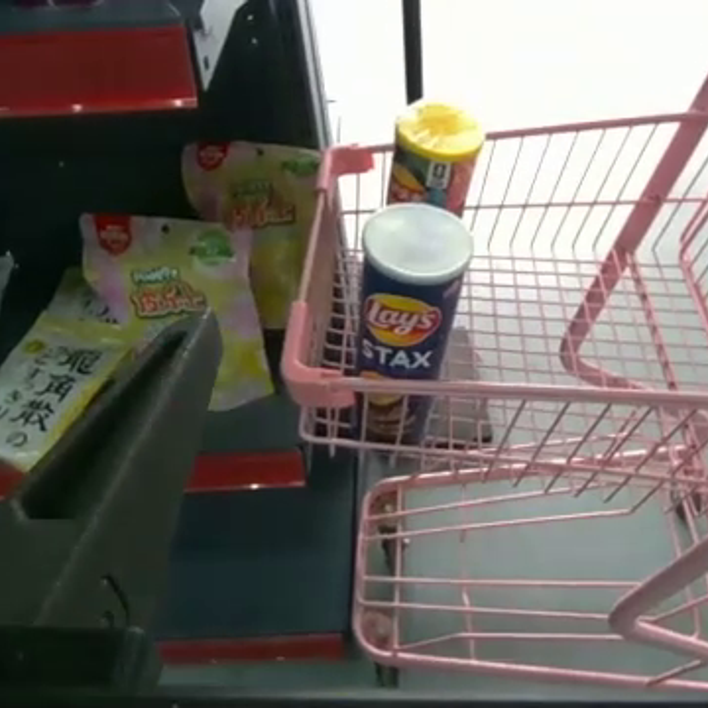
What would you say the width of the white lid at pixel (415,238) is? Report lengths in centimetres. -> It measures about 6.5 cm.
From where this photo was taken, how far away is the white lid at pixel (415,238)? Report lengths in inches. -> The camera is 15.6 in from the white lid at pixel (415,238).
